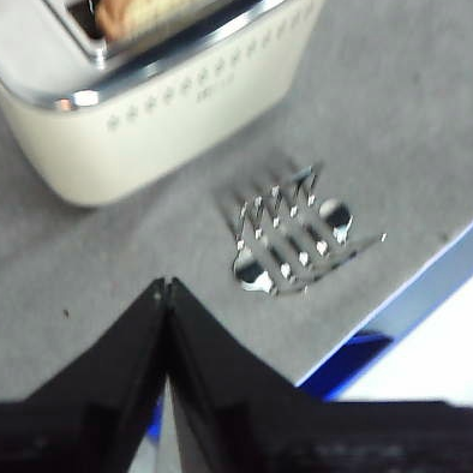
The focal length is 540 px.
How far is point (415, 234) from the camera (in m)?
0.464
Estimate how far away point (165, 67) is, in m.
0.317
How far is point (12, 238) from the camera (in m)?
0.459
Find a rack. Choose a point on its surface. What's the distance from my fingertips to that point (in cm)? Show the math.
Where the fingertips would meet: at (165, 295), depth ≈ 13.3 cm
Rack: at (294, 238), depth ≈ 46.2 cm
Forward = object depth - fingertip depth = 46.2 - 13.3 = 32.9 cm
Right of the fingertips ≈ 10.9 cm
Down from the fingertips ≈ 1.8 cm
Straight-line distance = √(forward² + right² + down²) = √(32.9² + 10.9² + 1.8²) = 34.7 cm
